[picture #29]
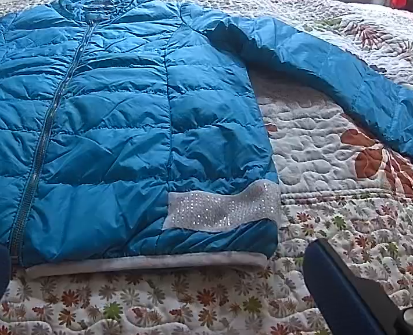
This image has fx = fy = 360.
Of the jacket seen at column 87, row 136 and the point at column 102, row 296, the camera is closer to the point at column 102, row 296.
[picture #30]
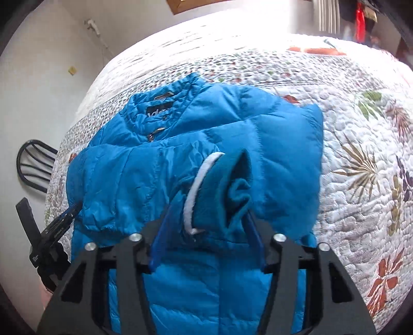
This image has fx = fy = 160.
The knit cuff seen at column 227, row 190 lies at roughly 11.4 cm from the camera.
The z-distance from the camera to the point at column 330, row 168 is 16.1 cm.
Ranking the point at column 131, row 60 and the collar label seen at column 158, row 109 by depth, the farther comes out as the point at column 131, row 60.
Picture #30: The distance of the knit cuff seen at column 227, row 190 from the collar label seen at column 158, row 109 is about 24.5 cm.
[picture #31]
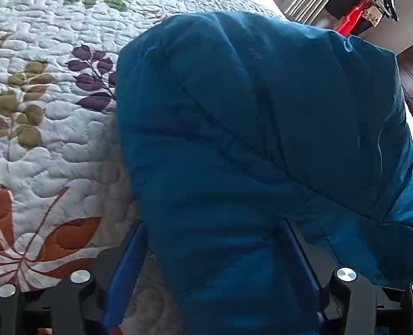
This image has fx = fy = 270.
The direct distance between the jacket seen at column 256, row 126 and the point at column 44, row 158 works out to 14.7 cm.
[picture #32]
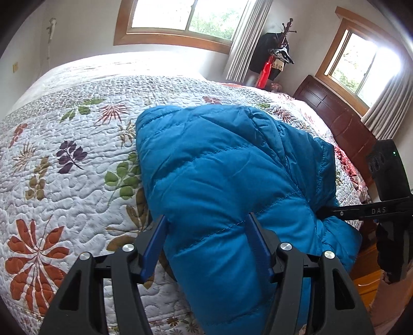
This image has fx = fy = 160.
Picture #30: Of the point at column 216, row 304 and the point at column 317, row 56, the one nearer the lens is the point at column 216, row 304.
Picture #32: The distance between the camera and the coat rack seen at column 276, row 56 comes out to 157.7 cm.
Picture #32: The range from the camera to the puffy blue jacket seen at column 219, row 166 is 13.9 cm.
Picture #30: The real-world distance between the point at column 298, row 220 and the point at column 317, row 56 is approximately 42.1 cm.
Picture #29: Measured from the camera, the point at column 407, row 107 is 47.6 cm away.
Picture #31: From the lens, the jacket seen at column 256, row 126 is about 13.0 cm away.
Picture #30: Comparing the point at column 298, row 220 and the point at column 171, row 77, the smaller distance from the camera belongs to the point at column 298, row 220.
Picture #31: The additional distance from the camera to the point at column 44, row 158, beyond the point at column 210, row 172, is 3.6 cm.
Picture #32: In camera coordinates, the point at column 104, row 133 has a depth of 25.0 cm.
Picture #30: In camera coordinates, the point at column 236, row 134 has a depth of 18.4 cm.
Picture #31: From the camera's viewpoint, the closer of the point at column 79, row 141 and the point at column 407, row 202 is the point at column 407, row 202.
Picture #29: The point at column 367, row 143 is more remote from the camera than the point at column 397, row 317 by 33.0 cm.
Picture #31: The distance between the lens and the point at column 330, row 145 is 12.4 cm.
